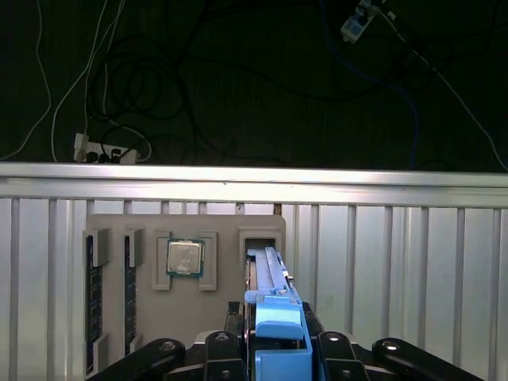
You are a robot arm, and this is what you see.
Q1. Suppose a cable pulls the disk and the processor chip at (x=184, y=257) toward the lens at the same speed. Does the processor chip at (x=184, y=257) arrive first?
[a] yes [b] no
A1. b

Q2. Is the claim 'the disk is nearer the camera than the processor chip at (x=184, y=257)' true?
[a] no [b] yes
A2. b

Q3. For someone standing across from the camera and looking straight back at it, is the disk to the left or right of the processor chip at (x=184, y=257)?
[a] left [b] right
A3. a

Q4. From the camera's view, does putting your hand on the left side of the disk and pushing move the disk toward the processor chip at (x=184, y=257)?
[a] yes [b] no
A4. b

